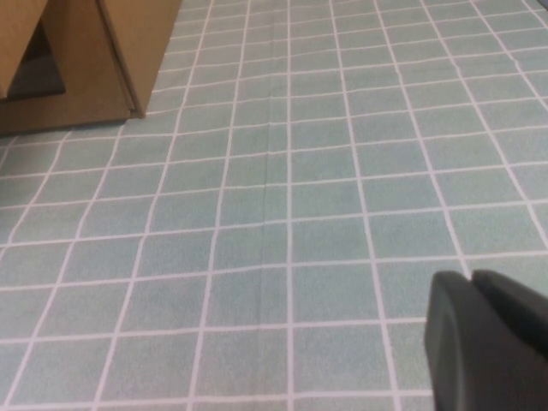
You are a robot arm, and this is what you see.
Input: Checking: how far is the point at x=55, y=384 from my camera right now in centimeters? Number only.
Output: 27.0
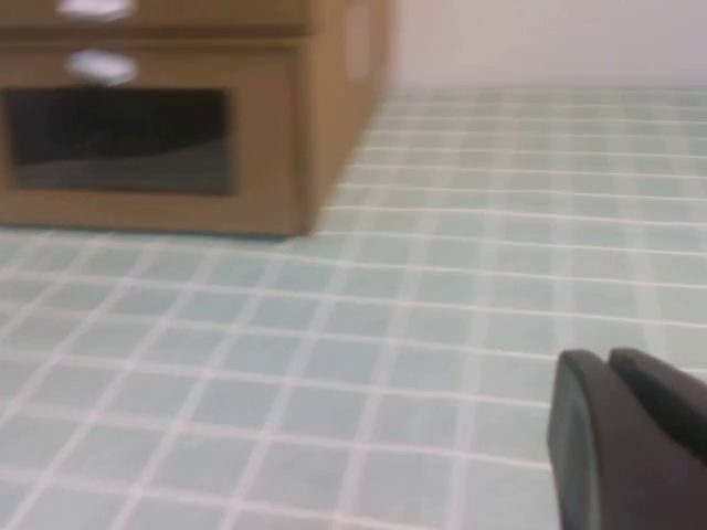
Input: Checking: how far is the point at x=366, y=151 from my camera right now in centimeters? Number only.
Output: 63.4
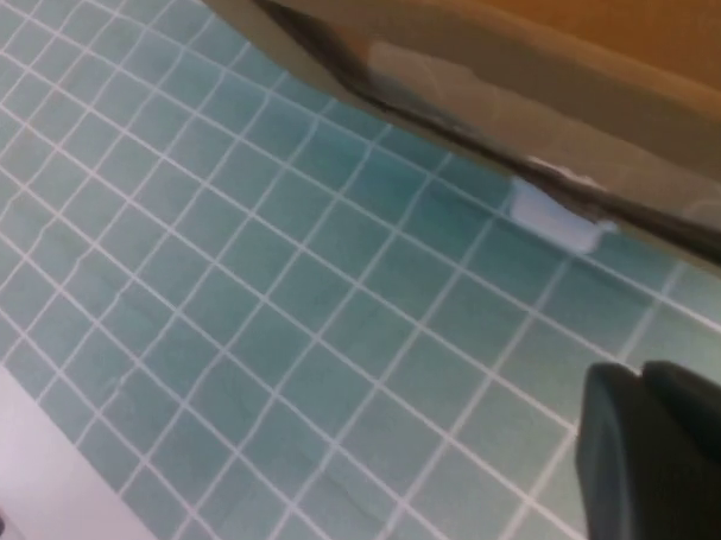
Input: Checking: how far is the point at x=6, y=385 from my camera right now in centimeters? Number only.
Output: 48.6
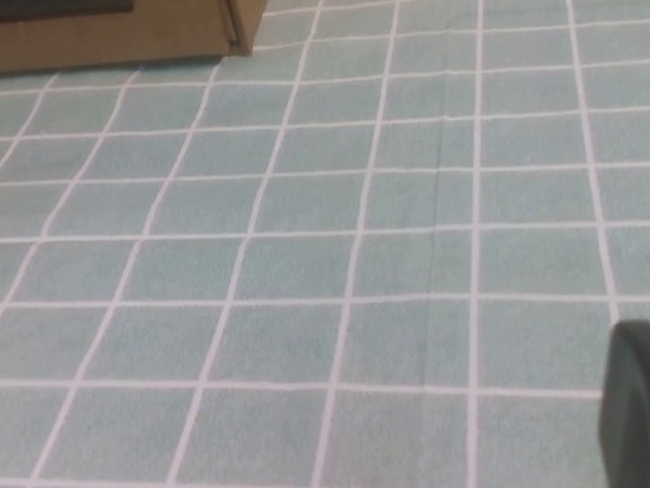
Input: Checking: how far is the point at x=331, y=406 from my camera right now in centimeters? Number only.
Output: 28.4
